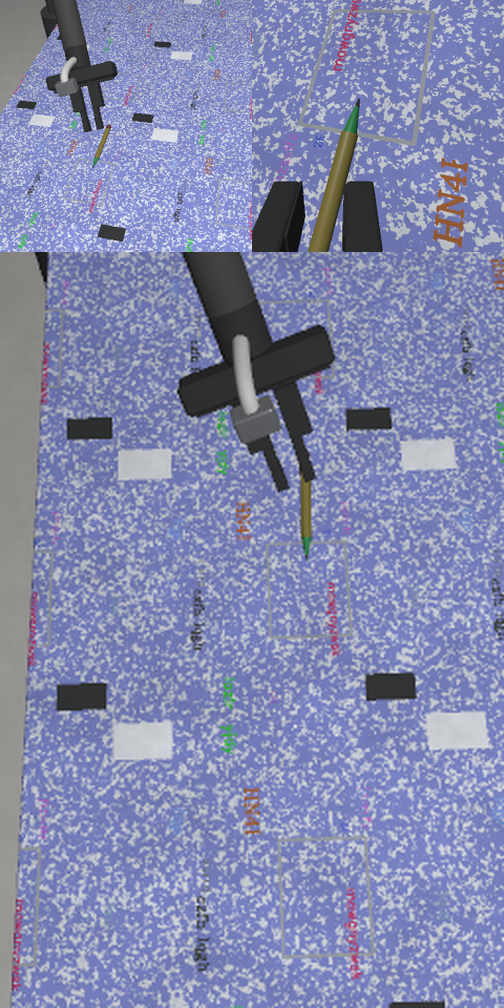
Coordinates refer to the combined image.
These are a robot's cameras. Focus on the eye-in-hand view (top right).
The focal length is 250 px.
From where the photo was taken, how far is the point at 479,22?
0.162 metres

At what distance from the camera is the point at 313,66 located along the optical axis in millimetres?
168

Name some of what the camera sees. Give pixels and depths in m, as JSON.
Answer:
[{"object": "pen", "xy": [328, 213], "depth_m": 0.128}]

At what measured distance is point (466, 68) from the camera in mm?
153

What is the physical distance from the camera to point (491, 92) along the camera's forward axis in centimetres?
14.7

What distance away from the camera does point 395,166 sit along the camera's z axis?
0.141 meters

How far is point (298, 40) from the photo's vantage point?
0.176 metres

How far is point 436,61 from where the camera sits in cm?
15.7

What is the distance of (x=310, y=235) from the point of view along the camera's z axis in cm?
13.5
